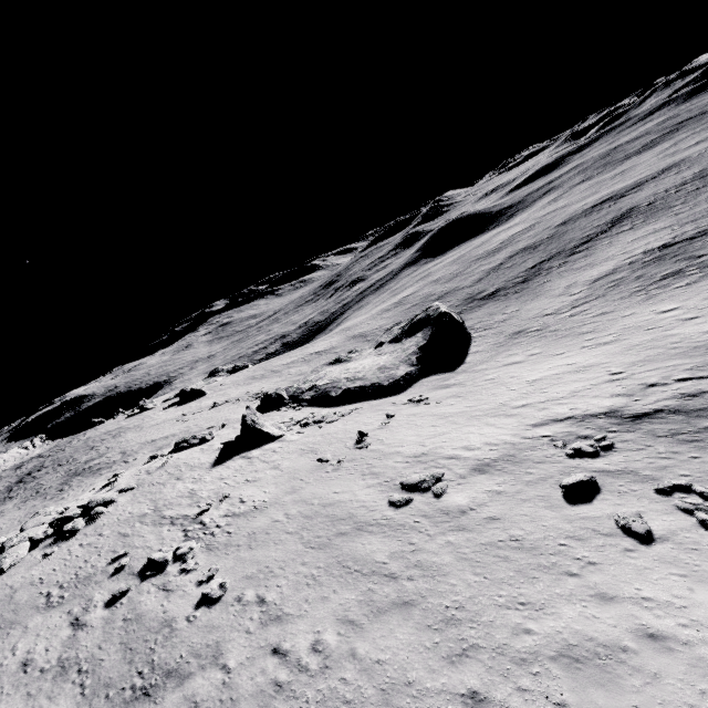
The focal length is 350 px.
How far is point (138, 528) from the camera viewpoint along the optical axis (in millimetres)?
18422

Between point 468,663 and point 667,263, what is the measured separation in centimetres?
4324

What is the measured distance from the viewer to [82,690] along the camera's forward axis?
35.1 feet

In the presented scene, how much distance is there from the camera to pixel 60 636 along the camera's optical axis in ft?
41.8

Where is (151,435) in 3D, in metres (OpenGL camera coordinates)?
(-26.23, -10.51, -45.75)

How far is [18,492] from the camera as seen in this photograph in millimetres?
47781

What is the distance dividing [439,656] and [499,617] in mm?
1872

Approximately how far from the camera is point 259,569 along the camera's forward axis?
13688 mm

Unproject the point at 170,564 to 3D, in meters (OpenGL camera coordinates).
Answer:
(-7.89, -9.08, -15.26)

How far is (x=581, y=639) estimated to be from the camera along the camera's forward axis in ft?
27.2

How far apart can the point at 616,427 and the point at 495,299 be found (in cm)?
4312

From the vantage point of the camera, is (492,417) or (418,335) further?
(418,335)

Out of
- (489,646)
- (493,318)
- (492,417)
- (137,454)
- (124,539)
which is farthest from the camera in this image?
(493,318)

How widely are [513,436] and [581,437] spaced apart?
3.01m

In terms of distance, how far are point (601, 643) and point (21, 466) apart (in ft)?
319

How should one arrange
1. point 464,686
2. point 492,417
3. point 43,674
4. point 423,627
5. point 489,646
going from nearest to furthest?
1. point 464,686
2. point 489,646
3. point 423,627
4. point 43,674
5. point 492,417

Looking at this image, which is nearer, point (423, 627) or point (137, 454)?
point (423, 627)

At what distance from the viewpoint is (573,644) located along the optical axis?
8258 mm

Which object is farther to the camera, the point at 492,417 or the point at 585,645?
the point at 492,417

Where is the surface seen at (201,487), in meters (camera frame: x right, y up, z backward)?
(-9.27, -8.13, -21.58)

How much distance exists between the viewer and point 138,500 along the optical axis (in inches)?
846

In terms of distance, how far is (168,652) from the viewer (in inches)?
440

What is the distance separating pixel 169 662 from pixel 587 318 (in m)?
38.6
